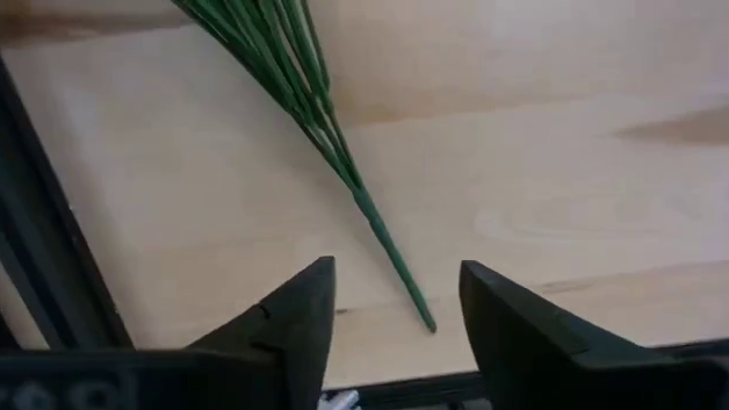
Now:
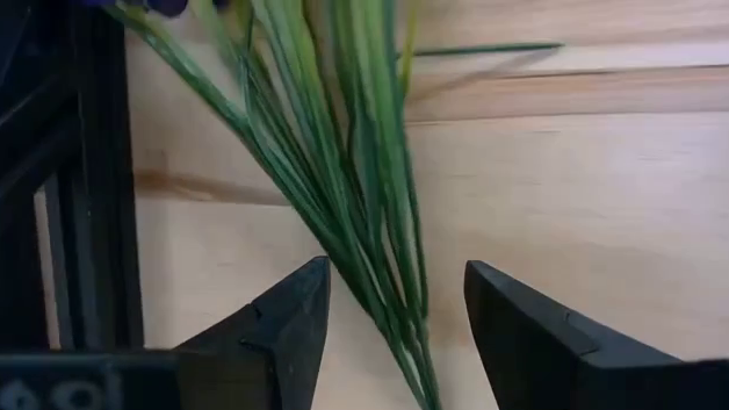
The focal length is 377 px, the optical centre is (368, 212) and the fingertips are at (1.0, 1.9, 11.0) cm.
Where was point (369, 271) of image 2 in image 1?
[275, 69]
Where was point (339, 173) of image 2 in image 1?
out of view
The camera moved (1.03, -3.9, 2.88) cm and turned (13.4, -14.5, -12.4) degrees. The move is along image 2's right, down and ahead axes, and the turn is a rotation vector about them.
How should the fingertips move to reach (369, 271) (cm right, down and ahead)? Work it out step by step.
Match in image 1: (275, 69)
Lens distortion: small
Corrected for the turn = (275, 69) rotated by (-13.4, 14.5, 12.4) degrees = (395, 160)
Shift in y = 160 - 271 = -111 px
Pixels from centre = 160 - 212 = -52 px
Depth = (focal length * move down - pixels from centre * move ahead) / shift = (377 * (-3.9) - (-52) * 2.88) / (-111) = (-1470.3 - (-149.76)) / (-111) = -1320.54 / (-111) = 11.9 cm
Right of the camera = (x - centre x) * depth / focal length = (369 - 368) * 11.9 / 377 = 0.0 cm
Down from the camera = (y - centre y) * depth / focal length = (271 - 212) * 11.9 / 377 = 1.9 cm
From the fingertips = (right, down, depth) - fingertips = (0.0, 1.9, 11.9) - (1.0, 1.9, 11.0) = (-1.0, 0.0, 0.9) cm
Is that point where the fingertips would close? maybe
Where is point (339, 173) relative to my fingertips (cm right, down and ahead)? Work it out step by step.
Match in image 1: out of view, so can't triangulate
Depth by eye ~ 11.8 cm
Right of the camera = (x - centre x) * depth / focal length = (339 - 368) * 11.8 / 377 = -0.9 cm
Down from the camera = (y - centre y) * depth / focal length = (173 - 212) * 11.8 / 377 = -1.2 cm
From the fingertips = (right, down, depth) - fingertips = (-0.9, -1.2, 11.8) - (1.0, 1.9, 11.0) = (-1.9, -3.1, 0.8) cm
Is that point where the fingertips would close? no
